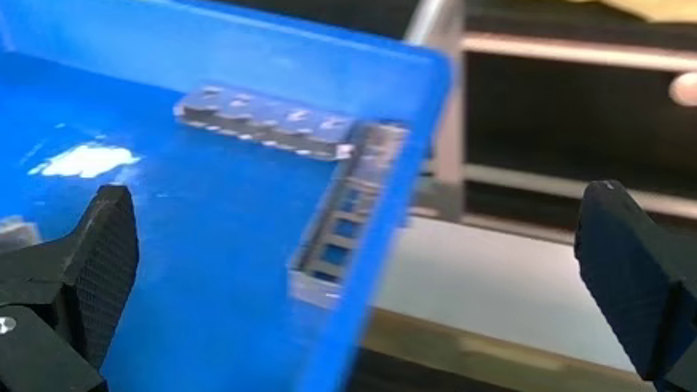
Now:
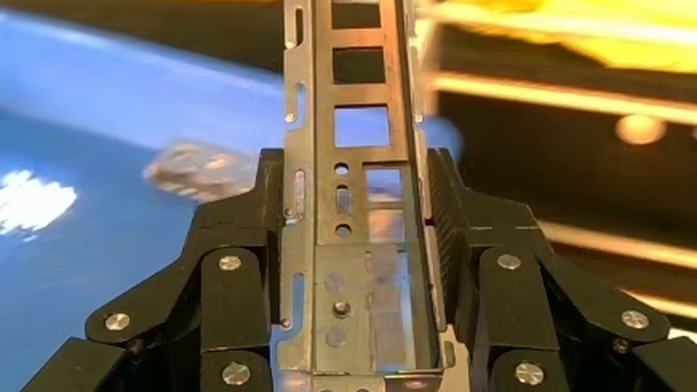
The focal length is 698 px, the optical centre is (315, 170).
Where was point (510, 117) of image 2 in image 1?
[558, 82]
